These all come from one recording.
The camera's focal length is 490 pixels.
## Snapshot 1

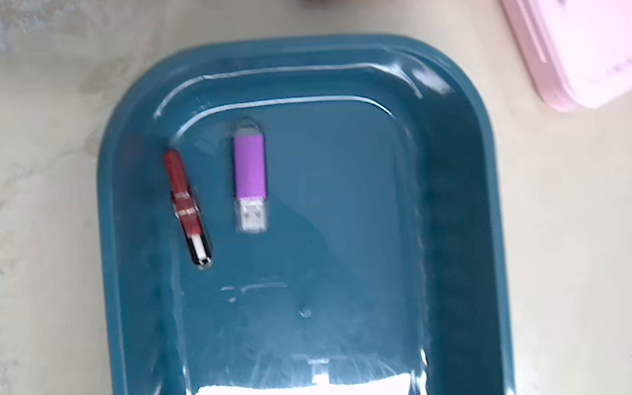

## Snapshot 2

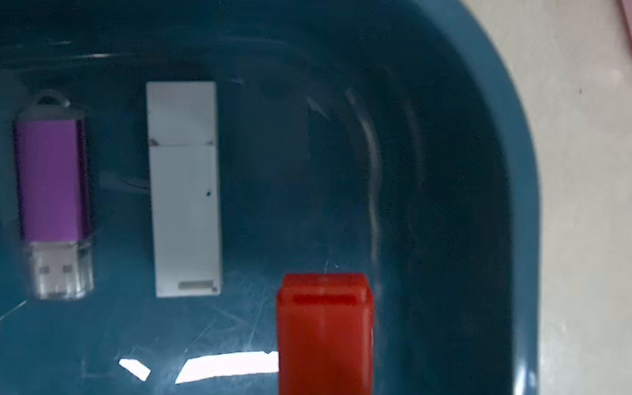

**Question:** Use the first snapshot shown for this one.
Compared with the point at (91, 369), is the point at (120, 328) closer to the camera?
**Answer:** yes

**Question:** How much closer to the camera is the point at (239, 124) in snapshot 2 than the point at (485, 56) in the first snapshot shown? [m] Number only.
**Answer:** 0.127

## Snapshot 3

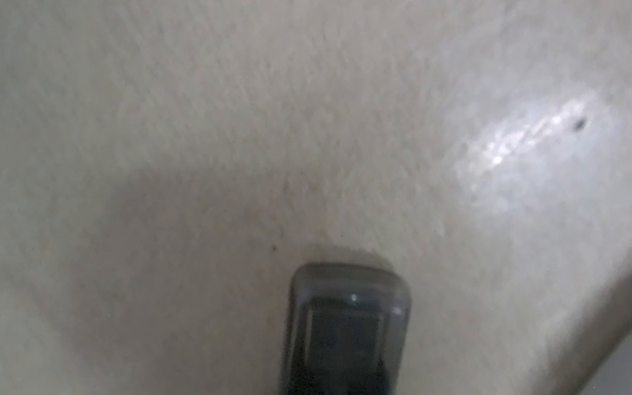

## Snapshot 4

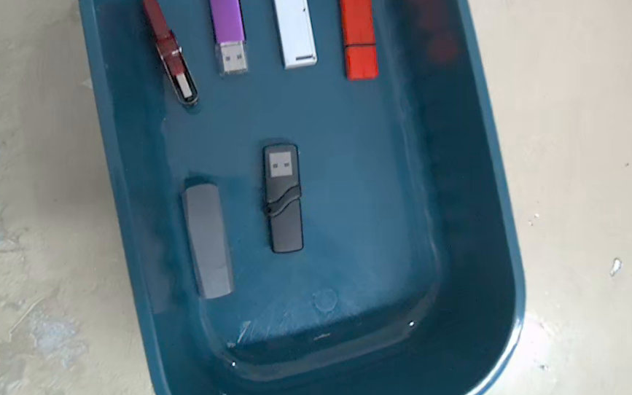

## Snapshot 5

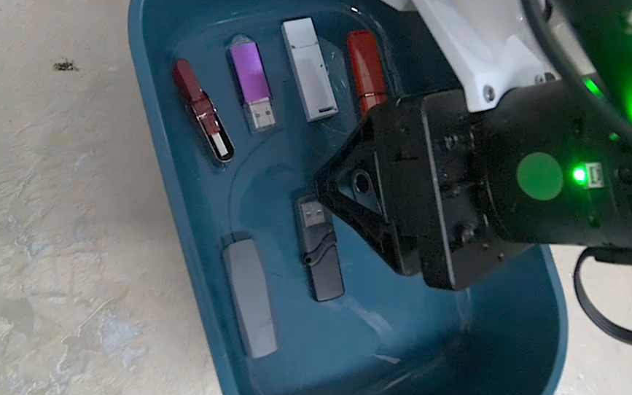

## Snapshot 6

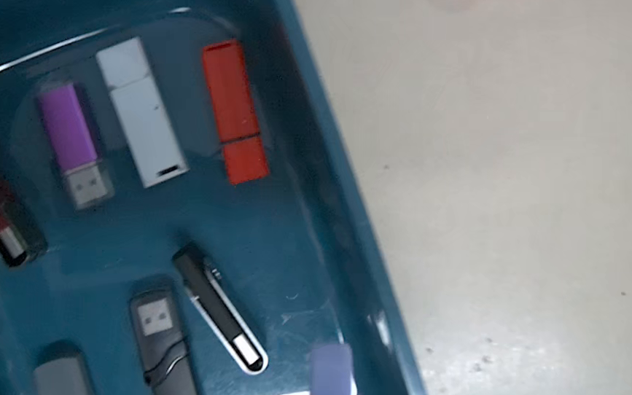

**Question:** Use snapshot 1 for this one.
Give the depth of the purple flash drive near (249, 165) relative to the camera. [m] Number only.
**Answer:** 0.246

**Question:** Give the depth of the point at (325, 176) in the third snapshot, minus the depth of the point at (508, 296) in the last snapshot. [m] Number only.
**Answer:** -0.155

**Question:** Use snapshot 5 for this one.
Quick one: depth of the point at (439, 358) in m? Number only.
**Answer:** 0.284

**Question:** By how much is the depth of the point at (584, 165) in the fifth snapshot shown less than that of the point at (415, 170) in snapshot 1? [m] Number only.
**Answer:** 0.120

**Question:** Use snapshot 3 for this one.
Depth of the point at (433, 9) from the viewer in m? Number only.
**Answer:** 0.059

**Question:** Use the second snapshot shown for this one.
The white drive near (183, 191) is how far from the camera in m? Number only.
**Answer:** 0.135

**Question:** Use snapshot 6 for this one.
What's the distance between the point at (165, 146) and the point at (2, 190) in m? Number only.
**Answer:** 0.066

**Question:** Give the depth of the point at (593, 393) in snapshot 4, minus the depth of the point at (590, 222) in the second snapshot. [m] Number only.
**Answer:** 0.146

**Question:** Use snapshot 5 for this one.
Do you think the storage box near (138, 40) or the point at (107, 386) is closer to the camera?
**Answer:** storage box near (138, 40)

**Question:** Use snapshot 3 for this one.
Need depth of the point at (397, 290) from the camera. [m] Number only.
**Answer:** 0.076

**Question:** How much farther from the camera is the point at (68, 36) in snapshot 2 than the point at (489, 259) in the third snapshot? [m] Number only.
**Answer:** 0.054

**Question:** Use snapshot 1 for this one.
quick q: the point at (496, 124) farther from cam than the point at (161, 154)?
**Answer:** yes

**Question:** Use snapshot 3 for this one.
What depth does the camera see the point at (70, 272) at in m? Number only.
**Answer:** 0.077

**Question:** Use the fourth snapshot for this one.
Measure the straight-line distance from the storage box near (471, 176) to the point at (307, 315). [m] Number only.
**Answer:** 0.111

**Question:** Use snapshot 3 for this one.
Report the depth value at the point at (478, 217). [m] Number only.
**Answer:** 0.071

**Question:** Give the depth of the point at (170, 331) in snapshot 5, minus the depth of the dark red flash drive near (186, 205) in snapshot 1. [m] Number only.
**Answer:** 0.036

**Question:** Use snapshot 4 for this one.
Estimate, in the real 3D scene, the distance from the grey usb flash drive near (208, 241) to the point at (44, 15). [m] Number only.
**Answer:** 0.138

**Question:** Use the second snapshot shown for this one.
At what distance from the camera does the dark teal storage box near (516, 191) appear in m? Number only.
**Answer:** 0.083

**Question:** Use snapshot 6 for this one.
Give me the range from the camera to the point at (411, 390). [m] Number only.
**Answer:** 0.164

